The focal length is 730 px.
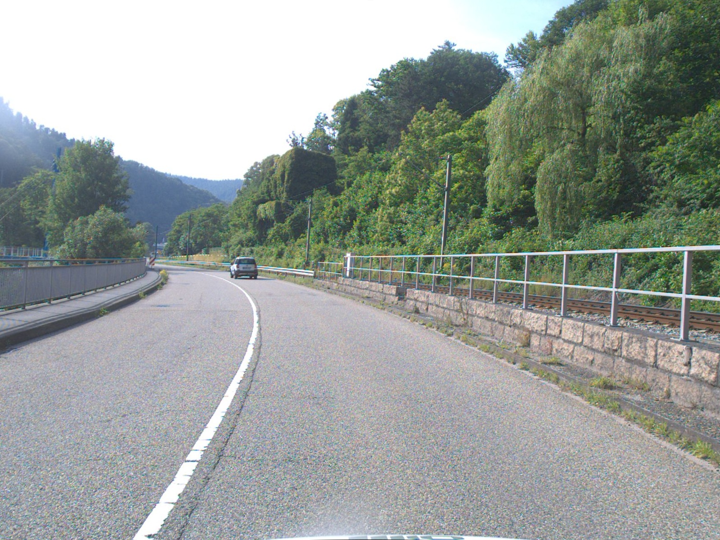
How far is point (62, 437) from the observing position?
6467 millimetres

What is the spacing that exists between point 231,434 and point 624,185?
118 ft

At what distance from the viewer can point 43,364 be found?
36.2 feet

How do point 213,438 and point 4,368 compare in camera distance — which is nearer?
point 213,438

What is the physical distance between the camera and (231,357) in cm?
1194

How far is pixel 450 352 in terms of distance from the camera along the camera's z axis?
505 inches

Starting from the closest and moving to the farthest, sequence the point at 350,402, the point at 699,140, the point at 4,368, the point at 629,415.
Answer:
1. the point at 629,415
2. the point at 350,402
3. the point at 4,368
4. the point at 699,140

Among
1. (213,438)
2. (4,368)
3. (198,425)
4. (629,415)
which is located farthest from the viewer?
(4,368)

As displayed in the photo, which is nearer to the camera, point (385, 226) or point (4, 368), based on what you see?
point (4, 368)

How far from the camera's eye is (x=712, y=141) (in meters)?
25.4

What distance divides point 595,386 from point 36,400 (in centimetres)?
642

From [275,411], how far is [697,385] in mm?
4456

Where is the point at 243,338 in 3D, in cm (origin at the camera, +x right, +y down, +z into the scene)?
(-237, 134, 1486)

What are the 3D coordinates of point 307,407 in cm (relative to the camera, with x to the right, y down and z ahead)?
(-58, 142, 792)

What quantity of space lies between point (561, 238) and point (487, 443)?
3025cm

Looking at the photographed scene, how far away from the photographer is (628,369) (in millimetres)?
9170

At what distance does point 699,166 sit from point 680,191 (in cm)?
291

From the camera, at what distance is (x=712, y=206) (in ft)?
82.7

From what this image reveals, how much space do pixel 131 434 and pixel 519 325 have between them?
8.45 m

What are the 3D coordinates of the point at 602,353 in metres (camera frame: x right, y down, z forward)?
(3.36, 1.10, 10.05)

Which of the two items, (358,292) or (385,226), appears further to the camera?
(385,226)

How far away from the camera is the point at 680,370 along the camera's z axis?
800 centimetres

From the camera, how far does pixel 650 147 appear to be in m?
33.1
